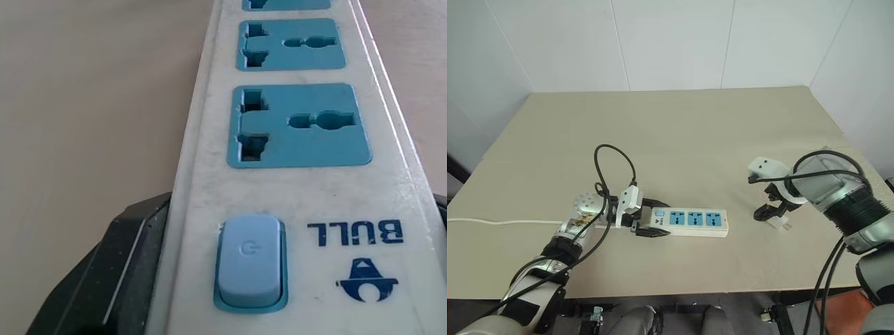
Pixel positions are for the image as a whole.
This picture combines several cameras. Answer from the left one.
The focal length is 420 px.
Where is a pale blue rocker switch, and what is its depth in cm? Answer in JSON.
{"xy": [250, 262], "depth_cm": 7.3}
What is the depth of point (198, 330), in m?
0.07
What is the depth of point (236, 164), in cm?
9.4
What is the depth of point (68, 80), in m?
0.18
